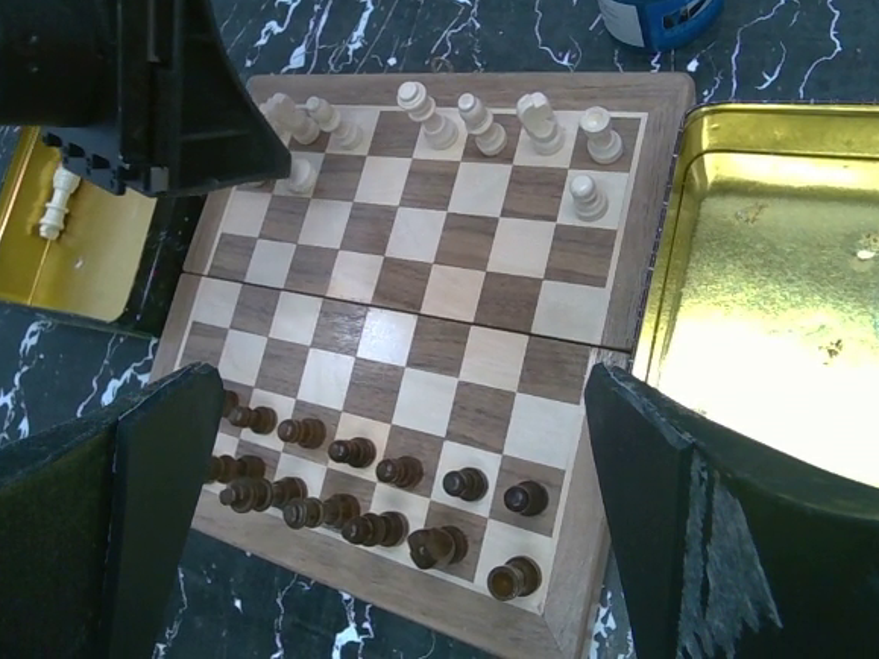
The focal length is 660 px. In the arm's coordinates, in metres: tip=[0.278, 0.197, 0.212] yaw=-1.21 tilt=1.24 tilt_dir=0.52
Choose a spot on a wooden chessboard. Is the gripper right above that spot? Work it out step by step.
Wooden chessboard: pixel (407, 302)
Spot straight below the gripper: (575, 450)
Offset right in the picture ≈ -0.083 m
Offset up in the picture ≈ 0.081 m
Picture right, in the arm's axes = (cos(yaw), sin(yaw)) = (cos(-1.21), sin(-1.21)) = (0.353, -0.936)
Picture up, in the arm's axes = (-sin(yaw), cos(yaw)) = (0.936, 0.353)
Move = offset right × picture right + offset up × picture up = -0.083 × (0.353, -0.936) + 0.081 × (0.936, 0.353) = (0.047, 0.106) m
Goal = tip + move = (0.278, 0.197) + (0.047, 0.106) = (0.325, 0.303) m
Distance to move = √(0.047² + 0.106²) = 0.116 m
Lined up (within 0.02 m)? 0.116 ≥ 0.02, so no
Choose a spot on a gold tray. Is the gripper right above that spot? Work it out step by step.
Gold tray: pixel (860, 333)
Spot straight below the gripper: (575, 450)
Offset right in the picture ≈ 0.123 m
Offset up in the picture ≈ 0.045 m
Picture right, in the arm's axes = (cos(yaw), sin(yaw)) = (cos(-1.21), sin(-1.21)) = (0.353, -0.936)
Picture up, in the arm's axes = (-sin(yaw), cos(yaw)) = (0.936, 0.353)
Move = offset right × picture right + offset up × picture up = 0.123 × (0.353, -0.936) + 0.045 × (0.936, 0.353) = (0.086, -0.099) m
Goal = tip + move = (0.278, 0.197) + (0.086, -0.099) = (0.364, 0.098) m
Distance to move = √(0.086² + (-0.099)²) = 0.131 m
Lined up (within 0.02 m)? 0.131 ≥ 0.02, so no
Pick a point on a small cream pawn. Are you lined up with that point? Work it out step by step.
Small cream pawn: pixel (478, 120)
Spot straight below the gripper: (575, 450)
Offset right in the picture ≈ -0.027 m
Offset up in the picture ≈ 0.160 m
Picture right, in the arm's axes = (cos(yaw), sin(yaw)) = (cos(-1.21), sin(-1.21)) = (0.353, -0.936)
Picture up, in the arm's axes = (-sin(yaw), cos(yaw)) = (0.936, 0.353)
Move = offset right × picture right + offset up × picture up = -0.027 × (0.353, -0.936) + 0.160 × (0.936, 0.353) = (0.140, 0.082) m
Goal = tip + move = (0.278, 0.197) + (0.140, 0.082) = (0.418, 0.279) m
Distance to move = √(0.140² + 0.082²) = 0.162 m
Lined up (within 0.02 m)? 0.162 ≥ 0.02, so no
